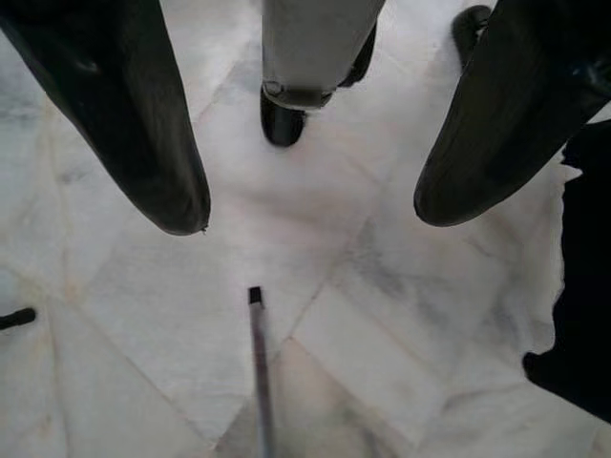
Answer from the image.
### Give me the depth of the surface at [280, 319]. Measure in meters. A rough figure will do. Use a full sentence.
The distance from the camera to the surface at [280, 319] is 0.63 meters.

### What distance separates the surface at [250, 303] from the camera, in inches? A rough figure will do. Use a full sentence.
From where the picture was taken, the surface at [250, 303] is about 24 inches away.

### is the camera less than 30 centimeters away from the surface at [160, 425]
no

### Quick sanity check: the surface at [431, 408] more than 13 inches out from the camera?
yes

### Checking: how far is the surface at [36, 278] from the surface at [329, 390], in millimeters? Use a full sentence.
The real-world distance between the surface at [36, 278] and the surface at [329, 390] is approximately 512 millimeters.

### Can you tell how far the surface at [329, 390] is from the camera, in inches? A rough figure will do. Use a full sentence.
The estimated depth of the surface at [329, 390] from the camera is 25 inches.

